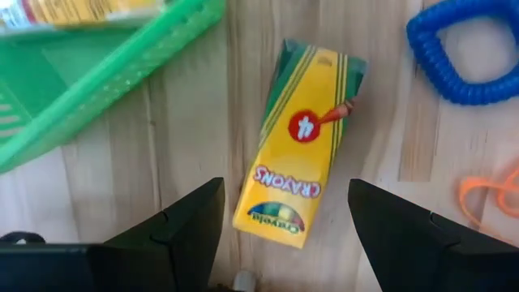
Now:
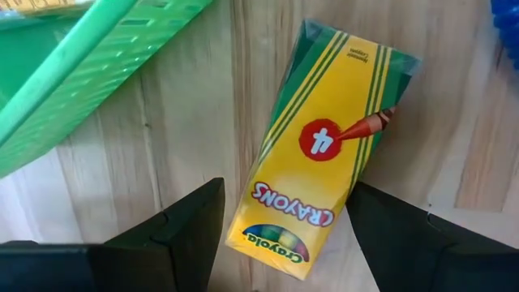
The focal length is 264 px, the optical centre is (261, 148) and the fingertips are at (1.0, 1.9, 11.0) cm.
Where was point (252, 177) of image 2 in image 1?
[253, 162]
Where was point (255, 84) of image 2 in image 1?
[244, 87]
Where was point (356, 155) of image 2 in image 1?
[332, 136]
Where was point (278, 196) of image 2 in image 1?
[275, 176]
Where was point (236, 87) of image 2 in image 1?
[229, 89]
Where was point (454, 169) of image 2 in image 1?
[395, 150]
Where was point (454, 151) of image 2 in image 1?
[394, 136]
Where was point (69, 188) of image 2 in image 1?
[69, 185]
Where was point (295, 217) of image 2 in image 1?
[290, 192]
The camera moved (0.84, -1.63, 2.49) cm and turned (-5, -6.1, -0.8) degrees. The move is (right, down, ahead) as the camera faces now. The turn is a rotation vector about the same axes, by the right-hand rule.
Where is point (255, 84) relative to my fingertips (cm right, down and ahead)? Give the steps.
Match in image 1: (244, 87)
Lens distortion: small
With the camera's turn undone = (244, 87) rotated by (5, 6.1, 0.8) degrees = (273, 62)
Parallax in y = 62 - 84 = -22 px
Pixels from centre = 62 - 148 = -86 px
Depth = (focal length × move down - pixels from centre × move ahead) / parallax = (264 × (-1.63) - (-86) × 2.49) / (-22) = (-430.32 - (-214.14)) / (-22) = -216.18 / (-22) = 9.8 cm
Right of the camera = (x - centre x) × depth / focal length = (255 - 261) × 9.8 / 264 = -0.2 cm
Down from the camera = (y - centre y) × depth / focal length = (84 - 148) × 9.8 / 264 = -2.4 cm
From the fingertips = (right, down, depth) - fingertips = (-0.2, -2.4, 9.8) - (1.0, 1.9, 11.0) = (-1.2, -4.3, -1.2) cm
Between the fingers? no
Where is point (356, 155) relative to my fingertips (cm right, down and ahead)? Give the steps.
Match in image 1: (332, 136)
Lens distortion: small
With the camera's turn undone = (332, 136) rotated by (5, 6.1, 0.8) degrees = (364, 113)
Parallax in y = 113 - 155 = -42 px
Pixels from centre = 113 - 148 = -35 px
Depth = (focal length × move down - pixels from centre × move ahead) / parallax = (264 × (-1.63) - (-35) × 2.49) / (-42) = (-430.32 - (-87.15)) / (-42) = -343.17 / (-42) = 8.2 cm
Right of the camera = (x - centre x) × depth / focal length = (356 - 261) × 8.2 / 264 = 3.0 cm
Down from the camera = (y - centre y) × depth / focal length = (155 - 148) × 8.2 / 264 = 0.2 cm
From the fingertips = (right, down, depth) - fingertips = (3.0, 0.2, 8.2) - (1.0, 1.9, 11.0) = (2.0, -1.7, -2.8) cm
Between the fingers? no
